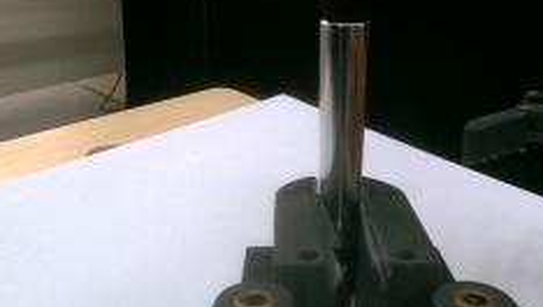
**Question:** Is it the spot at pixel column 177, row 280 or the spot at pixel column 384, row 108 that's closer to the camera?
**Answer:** The spot at pixel column 177, row 280

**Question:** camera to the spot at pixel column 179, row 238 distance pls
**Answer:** 36.0 centimetres

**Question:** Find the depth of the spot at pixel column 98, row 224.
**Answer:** 35.9 centimetres

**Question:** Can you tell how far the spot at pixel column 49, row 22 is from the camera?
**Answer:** 159.3 centimetres

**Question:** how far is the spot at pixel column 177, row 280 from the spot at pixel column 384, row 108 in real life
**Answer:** 88.5 centimetres

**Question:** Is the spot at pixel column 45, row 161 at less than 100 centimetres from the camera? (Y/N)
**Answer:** Y

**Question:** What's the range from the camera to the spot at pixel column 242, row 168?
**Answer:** 46.7 centimetres

